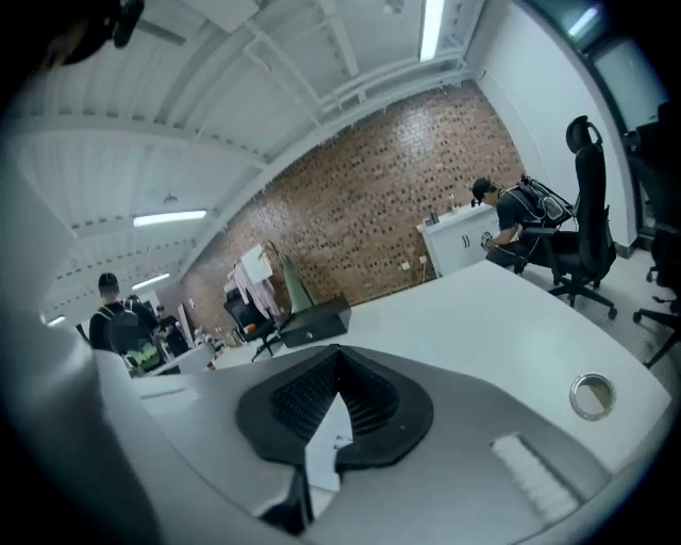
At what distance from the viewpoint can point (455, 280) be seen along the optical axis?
0.451 meters

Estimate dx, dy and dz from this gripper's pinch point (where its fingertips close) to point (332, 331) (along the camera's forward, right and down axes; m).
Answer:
(0.379, -0.013, 0.155)

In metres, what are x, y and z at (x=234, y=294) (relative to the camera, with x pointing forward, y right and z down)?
(2.306, -1.685, 0.461)

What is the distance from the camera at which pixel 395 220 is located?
2001mm

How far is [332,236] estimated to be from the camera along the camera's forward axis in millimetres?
2319

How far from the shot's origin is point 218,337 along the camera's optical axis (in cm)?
439.0

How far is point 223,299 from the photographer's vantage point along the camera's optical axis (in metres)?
3.605

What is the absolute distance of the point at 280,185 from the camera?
7.692 feet

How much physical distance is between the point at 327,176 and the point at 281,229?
112.6cm

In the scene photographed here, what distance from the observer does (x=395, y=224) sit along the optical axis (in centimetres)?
201.1

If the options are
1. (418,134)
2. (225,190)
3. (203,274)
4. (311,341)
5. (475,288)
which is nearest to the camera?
(475,288)

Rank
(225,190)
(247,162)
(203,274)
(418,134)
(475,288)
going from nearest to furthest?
(475,288) < (418,134) < (247,162) < (225,190) < (203,274)

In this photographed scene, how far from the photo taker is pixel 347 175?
201.7 cm

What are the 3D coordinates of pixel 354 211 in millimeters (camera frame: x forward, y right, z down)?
(2125, 218, -748)

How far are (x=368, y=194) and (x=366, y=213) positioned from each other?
257 mm

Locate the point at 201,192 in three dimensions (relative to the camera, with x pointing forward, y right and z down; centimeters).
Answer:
(215.7, -241.3, -129.7)

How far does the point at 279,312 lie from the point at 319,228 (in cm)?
160.9

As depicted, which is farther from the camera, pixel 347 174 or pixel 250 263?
pixel 250 263

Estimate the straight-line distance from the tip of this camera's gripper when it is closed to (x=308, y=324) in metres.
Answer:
0.424

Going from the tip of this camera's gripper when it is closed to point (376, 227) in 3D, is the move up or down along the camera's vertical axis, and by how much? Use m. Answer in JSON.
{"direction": "up", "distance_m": 0.574}

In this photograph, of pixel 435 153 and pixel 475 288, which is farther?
pixel 435 153

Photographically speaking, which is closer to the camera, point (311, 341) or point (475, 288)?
point (475, 288)

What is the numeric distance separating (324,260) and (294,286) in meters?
0.613

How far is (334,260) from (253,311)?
157.4cm

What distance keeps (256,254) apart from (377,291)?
1.897 m

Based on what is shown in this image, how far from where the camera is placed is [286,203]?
2.397 metres

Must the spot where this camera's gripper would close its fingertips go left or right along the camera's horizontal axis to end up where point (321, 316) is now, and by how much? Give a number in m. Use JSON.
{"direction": "left", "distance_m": 0.048}
